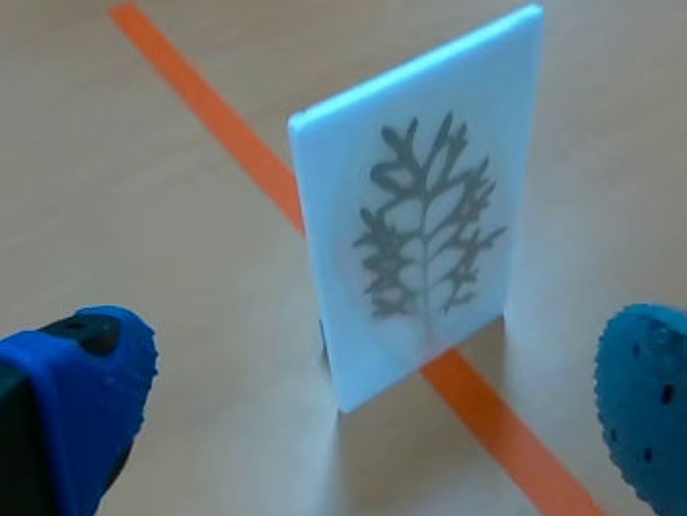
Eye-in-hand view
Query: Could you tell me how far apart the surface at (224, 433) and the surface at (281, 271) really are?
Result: around 88 mm
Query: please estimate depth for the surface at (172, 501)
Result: around 304 mm
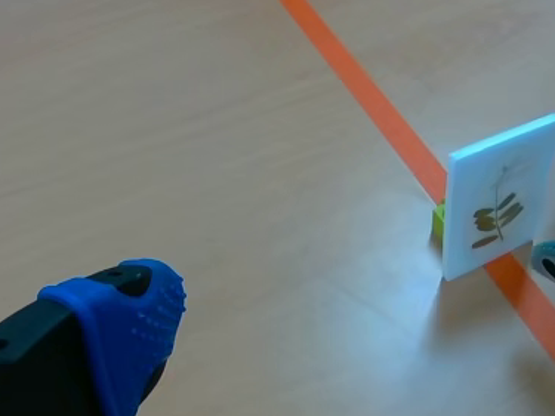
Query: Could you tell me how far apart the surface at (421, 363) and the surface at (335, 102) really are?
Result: around 206 mm
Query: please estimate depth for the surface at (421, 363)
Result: around 297 mm
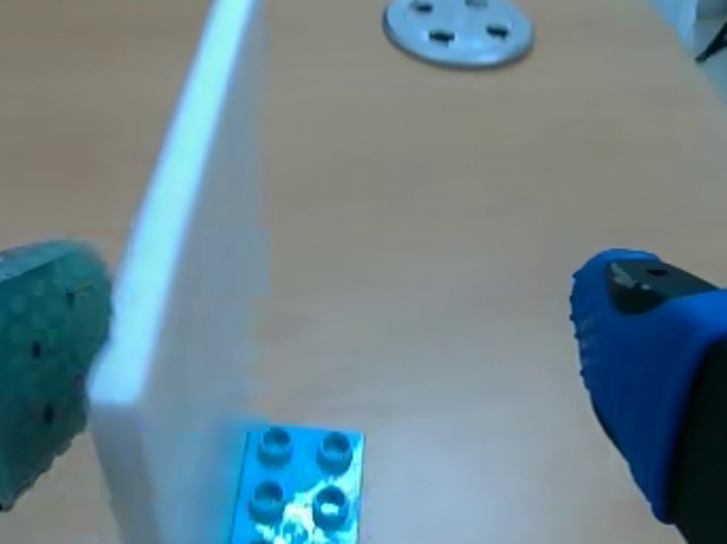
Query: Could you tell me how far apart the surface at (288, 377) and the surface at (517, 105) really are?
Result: around 192 mm
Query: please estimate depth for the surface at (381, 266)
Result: around 316 mm
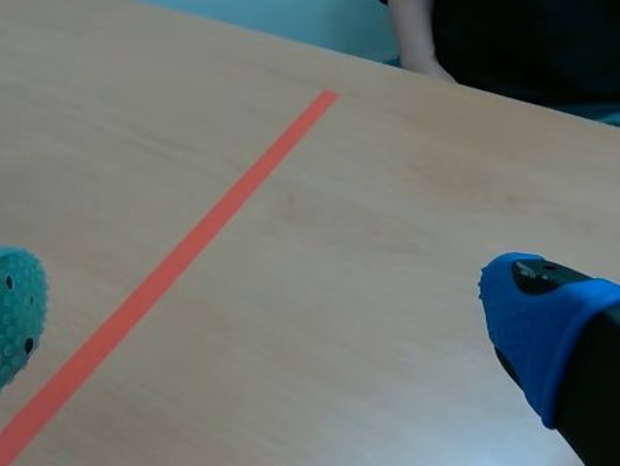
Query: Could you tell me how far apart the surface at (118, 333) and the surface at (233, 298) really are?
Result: around 85 mm
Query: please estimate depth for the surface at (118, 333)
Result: around 373 mm
